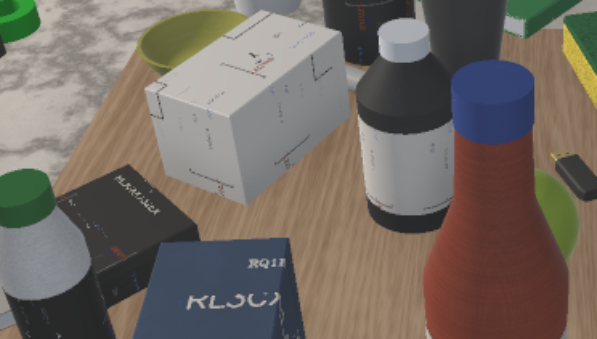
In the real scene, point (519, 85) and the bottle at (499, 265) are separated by seven centimetres, point to point.
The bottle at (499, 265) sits thirty-nine centimetres from the camera.
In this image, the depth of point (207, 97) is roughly sixty-nine centimetres.
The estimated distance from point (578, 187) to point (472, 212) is thirty centimetres.
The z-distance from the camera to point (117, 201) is sixty-eight centimetres.
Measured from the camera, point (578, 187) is sixty-six centimetres away.
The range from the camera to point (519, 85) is thirty-seven centimetres.
